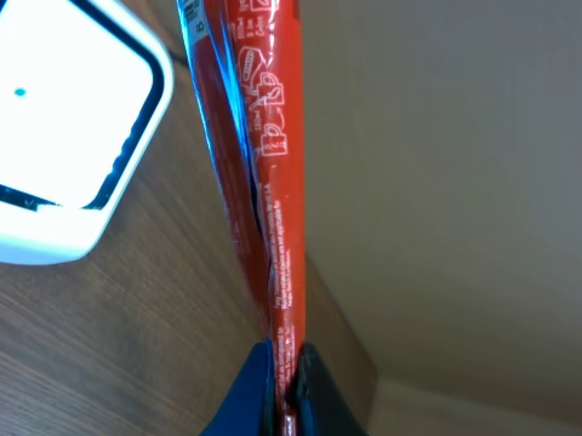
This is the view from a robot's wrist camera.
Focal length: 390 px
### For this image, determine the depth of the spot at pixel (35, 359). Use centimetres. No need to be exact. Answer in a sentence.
The camera depth at the spot at pixel (35, 359) is 22 cm.

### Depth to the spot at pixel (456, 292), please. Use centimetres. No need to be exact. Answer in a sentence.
The distance from the camera to the spot at pixel (456, 292) is 45 cm.

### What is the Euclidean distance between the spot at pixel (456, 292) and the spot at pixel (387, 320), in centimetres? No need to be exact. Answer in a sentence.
The distance separating the spot at pixel (456, 292) and the spot at pixel (387, 320) is roughly 14 cm.

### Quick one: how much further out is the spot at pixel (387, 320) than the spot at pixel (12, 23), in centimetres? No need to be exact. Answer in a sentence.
Subtracting the depth of the spot at pixel (12, 23) from that of the spot at pixel (387, 320) gives 43 cm.

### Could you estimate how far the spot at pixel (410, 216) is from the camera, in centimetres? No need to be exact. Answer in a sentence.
The spot at pixel (410, 216) appears at a camera distance of 38 cm.

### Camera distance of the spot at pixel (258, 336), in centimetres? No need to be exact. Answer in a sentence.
In camera coordinates, the spot at pixel (258, 336) has a depth of 42 cm.

